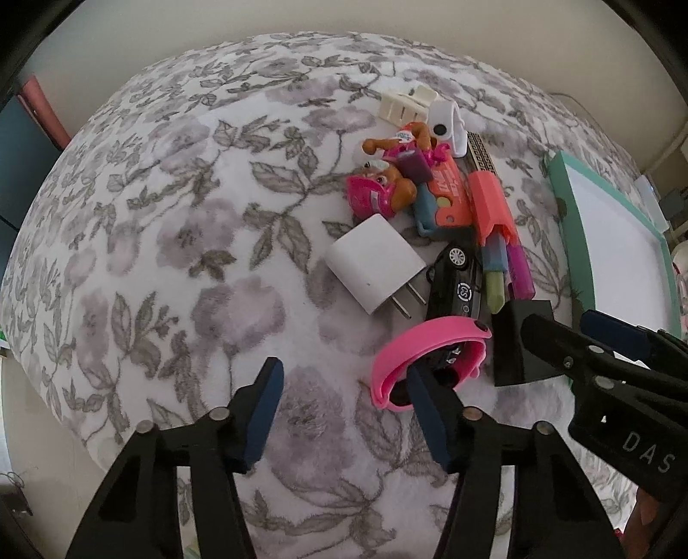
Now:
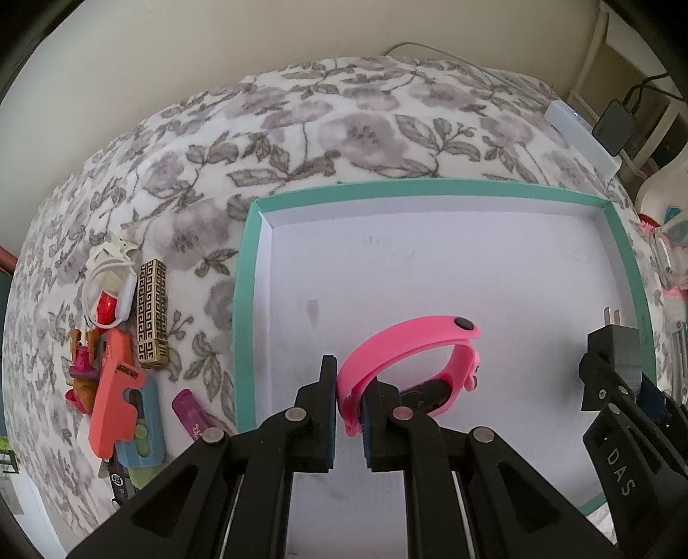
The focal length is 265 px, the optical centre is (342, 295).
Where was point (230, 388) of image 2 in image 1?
[547, 242]
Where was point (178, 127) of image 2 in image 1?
[421, 58]
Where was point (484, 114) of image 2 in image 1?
[611, 167]
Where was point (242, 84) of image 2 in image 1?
[467, 60]
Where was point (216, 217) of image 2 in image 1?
[520, 141]
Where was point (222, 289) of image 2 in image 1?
[530, 183]
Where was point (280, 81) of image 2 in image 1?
[501, 77]
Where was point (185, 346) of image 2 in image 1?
[512, 203]
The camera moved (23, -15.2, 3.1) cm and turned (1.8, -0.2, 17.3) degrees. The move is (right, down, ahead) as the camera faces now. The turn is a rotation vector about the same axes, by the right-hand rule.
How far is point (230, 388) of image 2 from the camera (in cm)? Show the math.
Same point in image 1: (547, 242)
Lens distortion: too large to triangulate
Estimated depth ≈ 14.8 cm
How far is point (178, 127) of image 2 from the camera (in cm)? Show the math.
Same point in image 1: (421, 58)
Lens distortion: too large to triangulate
Estimated depth ≈ 25.0 cm
